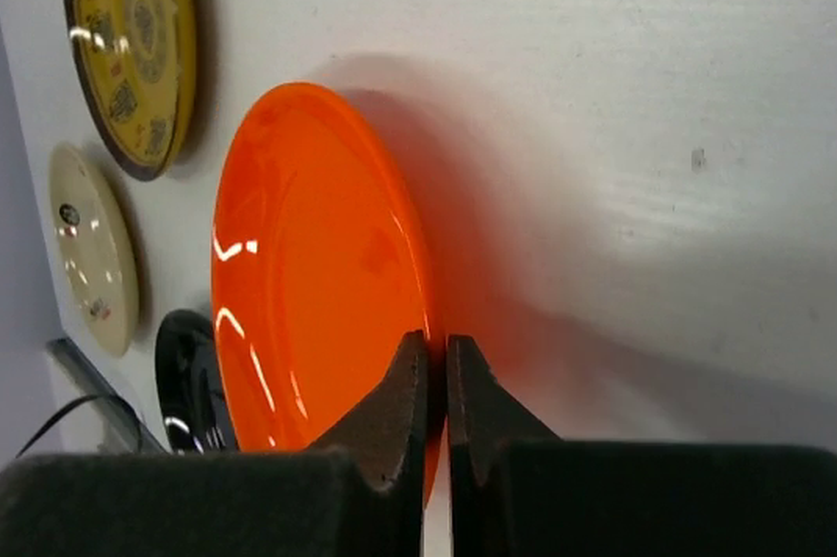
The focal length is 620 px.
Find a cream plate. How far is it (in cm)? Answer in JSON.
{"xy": [96, 251], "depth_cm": 44.1}
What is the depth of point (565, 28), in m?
0.14
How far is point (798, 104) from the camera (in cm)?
10.6
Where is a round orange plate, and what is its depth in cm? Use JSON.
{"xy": [321, 279], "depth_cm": 21.6}
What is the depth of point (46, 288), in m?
0.65
